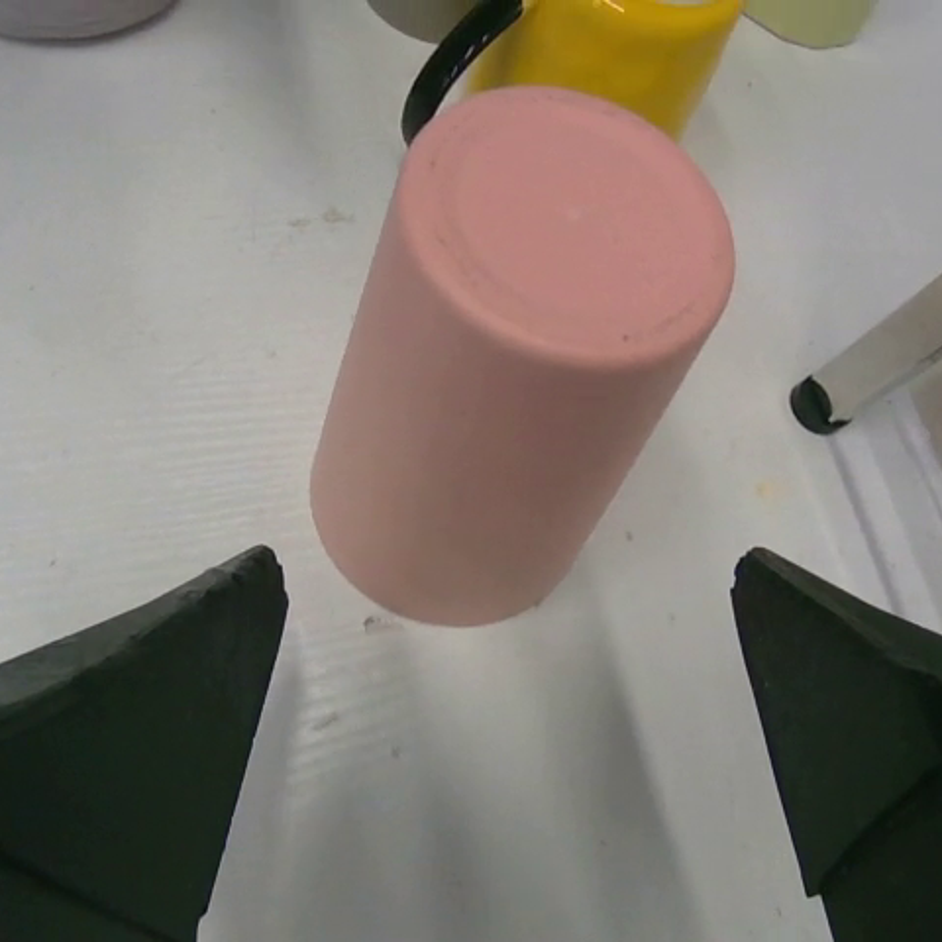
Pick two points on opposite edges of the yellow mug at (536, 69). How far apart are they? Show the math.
Real size ≈ 9.9 cm
Endpoints: (423, 72), (717, 65)
Size in the image = sqrt((717 - 423)^2 + (72 - 65)^2) = 294 px
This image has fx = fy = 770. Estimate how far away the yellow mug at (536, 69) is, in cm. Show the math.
Depth = focal length * real size / size in the image = 770 * 9.9 / 294 = 25.9 cm
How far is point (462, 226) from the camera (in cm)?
12.2
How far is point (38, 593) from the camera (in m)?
0.201
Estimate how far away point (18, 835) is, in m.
0.070
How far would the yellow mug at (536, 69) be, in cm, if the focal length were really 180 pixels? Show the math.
Depth = focal length * real size / size in the image = 180 * 9.9 / 294 = 6.1 cm
